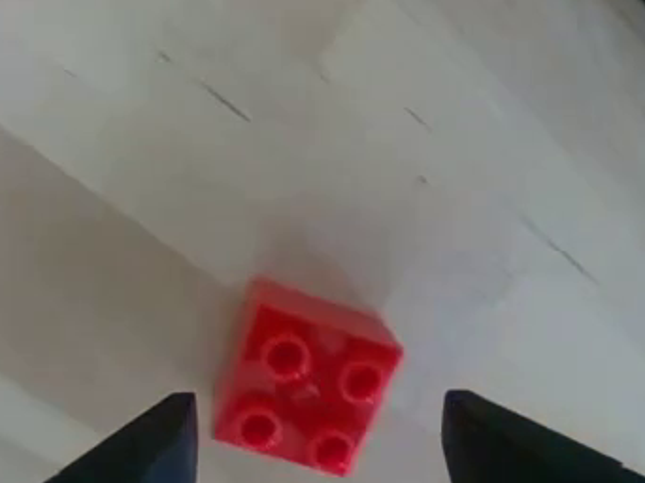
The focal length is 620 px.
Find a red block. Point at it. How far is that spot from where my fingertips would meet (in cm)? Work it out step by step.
Where the fingertips would meet: pixel (333, 420), depth: about 10.9 cm
Red block: pixel (306, 399), depth: about 12.7 cm
Ahead = object depth - fingertip depth = 12.7 - 10.9 = 1.8 cm
Right of the fingertips: about -0.4 cm
Down from the fingertips: about -0.1 cm
Straight-line distance = sqrt(ahead^2 + right^2 + down^2) = sqrt(1.8^2 + (-0.4)^2 + (-0.1)^2) = 1.8 cm
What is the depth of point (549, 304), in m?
0.145
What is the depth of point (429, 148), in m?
0.132
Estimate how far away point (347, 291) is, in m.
0.142
